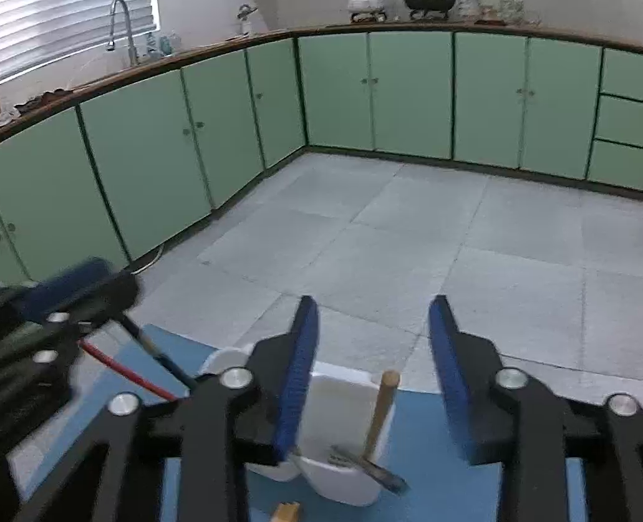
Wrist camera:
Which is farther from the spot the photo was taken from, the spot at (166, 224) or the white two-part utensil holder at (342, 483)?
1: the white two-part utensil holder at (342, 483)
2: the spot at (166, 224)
2
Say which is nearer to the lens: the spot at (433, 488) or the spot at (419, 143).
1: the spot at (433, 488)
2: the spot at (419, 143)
1
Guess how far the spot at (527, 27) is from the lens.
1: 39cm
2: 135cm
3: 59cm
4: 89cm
2
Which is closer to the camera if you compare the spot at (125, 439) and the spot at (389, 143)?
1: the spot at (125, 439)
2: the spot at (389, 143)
1
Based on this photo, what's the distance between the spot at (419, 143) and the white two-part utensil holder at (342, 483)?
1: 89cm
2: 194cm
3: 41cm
2
